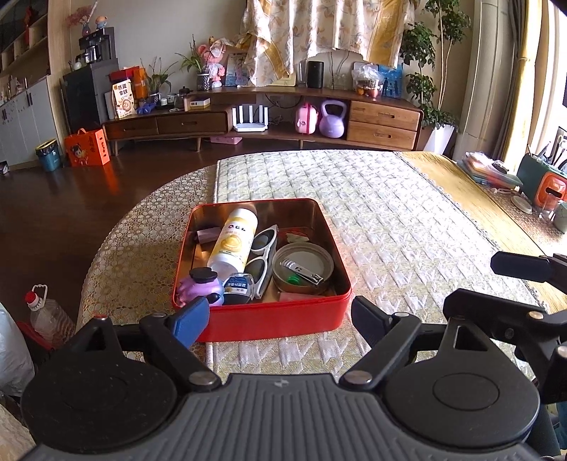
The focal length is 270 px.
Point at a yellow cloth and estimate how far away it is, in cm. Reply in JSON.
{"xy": [280, 32], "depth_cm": 145.4}
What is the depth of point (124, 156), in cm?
196.3
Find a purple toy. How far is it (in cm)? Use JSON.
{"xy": [201, 282], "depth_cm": 25.6}
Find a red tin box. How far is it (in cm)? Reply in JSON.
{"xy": [264, 319], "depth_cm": 25.3}
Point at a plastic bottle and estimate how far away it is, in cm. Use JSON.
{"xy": [229, 255], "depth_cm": 30.8}
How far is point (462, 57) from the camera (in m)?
1.256
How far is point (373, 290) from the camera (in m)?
0.333
